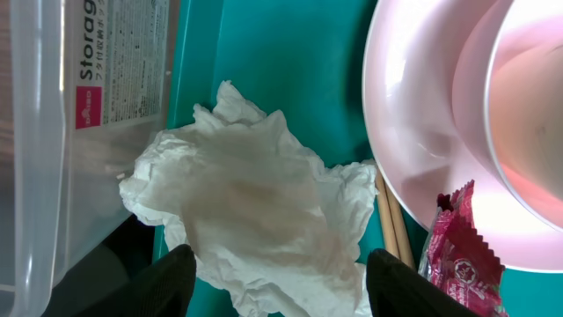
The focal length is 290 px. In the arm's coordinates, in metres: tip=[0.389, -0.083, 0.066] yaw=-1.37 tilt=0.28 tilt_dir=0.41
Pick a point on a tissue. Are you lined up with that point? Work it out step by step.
Tissue: pixel (268, 212)
Going straight down, the gripper lands at: (282, 242)
Error right in the image ≈ -0.006 m
Error up in the image ≈ 0.008 m
Image right, in the arm's axes = (cos(yaw), sin(yaw)) = (cos(-1.37), sin(-1.37)) = (0.199, -0.980)
Image up, in the arm's axes = (-sin(yaw), cos(yaw)) = (0.980, 0.199)
Move = error right × image right + error up × image up = -0.006 × (0.199, -0.980) + 0.008 × (0.980, 0.199) = (0.007, 0.007) m
Goal = tip + move = (0.389, -0.083) + (0.007, 0.007) = (0.396, -0.076) m
Length of the move = √(0.007² + 0.007²) = 0.010 m
Lined up (within 0.02 m)? 0.010 < 0.02, so yes
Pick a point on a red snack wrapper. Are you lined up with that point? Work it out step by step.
Red snack wrapper: pixel (462, 268)
Going straight down, the gripper lands at: (282, 242)
Error right in the image ≈ 0.070 m
Error up in the image ≈ -0.011 m
Image right, in the arm's axes = (cos(yaw), sin(yaw)) = (cos(-1.37), sin(-1.37)) = (0.199, -0.980)
Image up, in the arm's axes = (-sin(yaw), cos(yaw)) = (0.980, 0.199)
Move = error right × image right + error up × image up = 0.070 × (0.199, -0.980) + (-0.011) × (0.980, 0.199) = (0.003, -0.071) m
Goal = tip + move = (0.389, -0.083) + (0.003, -0.071) = (0.392, -0.154) m
Length of the move = √(0.003² + (-0.071)²) = 0.071 m
Lined up (within 0.02 m)? 0.071 ≥ 0.02, so no
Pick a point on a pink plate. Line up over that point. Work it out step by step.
Pink plate: pixel (420, 30)
Going straight down, the gripper lands at: (282, 242)
Error right in the image ≈ 0.059 m
Error up in the image ≈ 0.084 m
Image right, in the arm's axes = (cos(yaw), sin(yaw)) = (cos(-1.37), sin(-1.37)) = (0.199, -0.980)
Image up, in the arm's axes = (-sin(yaw), cos(yaw)) = (0.980, 0.199)
Move = error right × image right + error up × image up = 0.059 × (0.199, -0.980) + 0.084 × (0.980, 0.199) = (0.094, -0.041) m
Goal = tip + move = (0.389, -0.083) + (0.094, -0.041) = (0.483, -0.124) m
Length of the move = √(0.094² + (-0.041)²) = 0.103 m
Lined up to begin with (within 0.02 m)? 0.103 ≥ 0.02, so no
